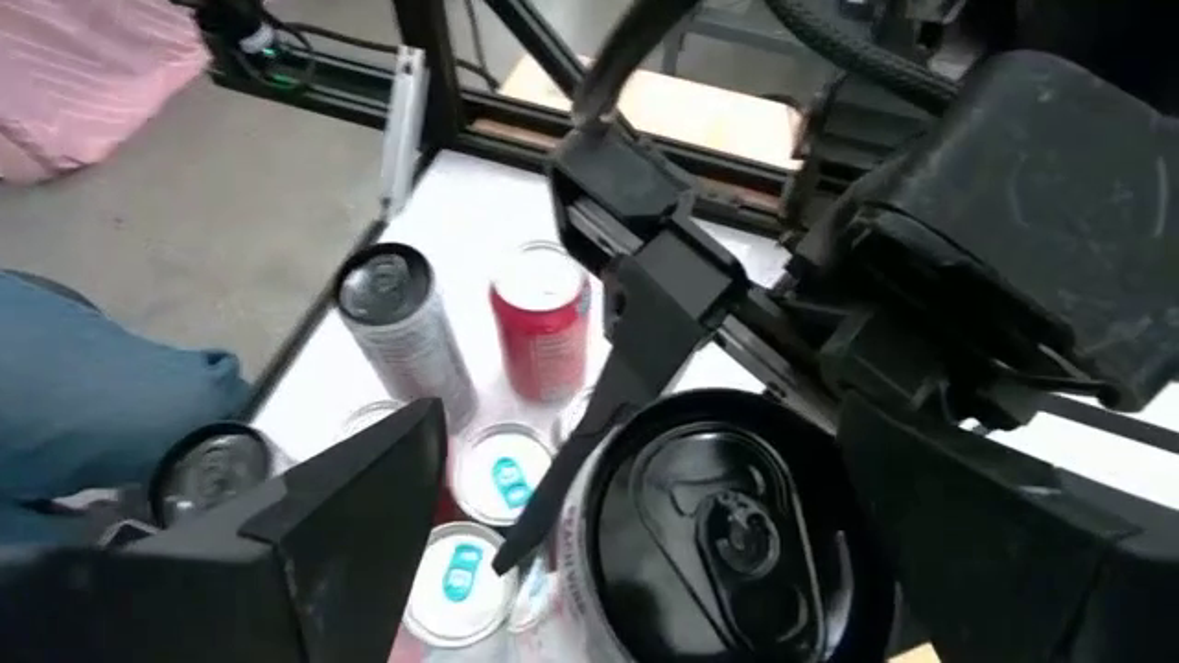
(1) For the longest reach from an image edge to the pink patterned cloth seen at x=100, y=56, should the arm enter from the right or left edge?
Solution: Right.
(2) Between saying the pink patterned cloth seen at x=100, y=56 is on the photo's right and saying it is on the photo's left, which is accurate, the first or the second?
Solution: The second.
